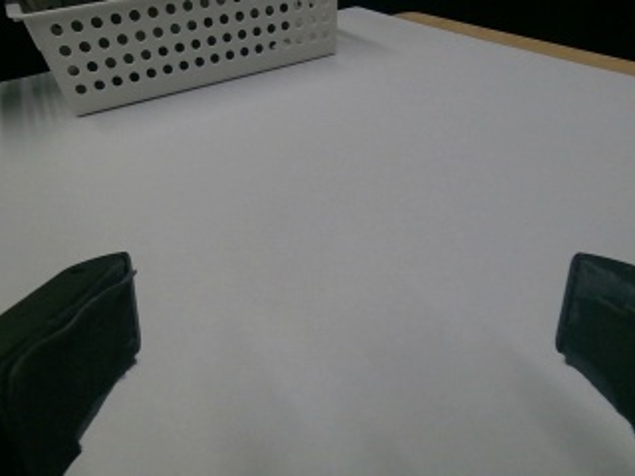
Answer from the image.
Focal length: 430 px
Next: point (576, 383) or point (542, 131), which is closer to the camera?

Point (576, 383)

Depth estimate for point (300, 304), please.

0.194 m

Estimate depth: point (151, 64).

0.374 m

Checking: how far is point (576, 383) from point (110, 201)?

0.261 m

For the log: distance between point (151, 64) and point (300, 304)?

0.291 m

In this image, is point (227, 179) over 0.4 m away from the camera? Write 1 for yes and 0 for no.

0

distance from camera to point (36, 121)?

0.367 m

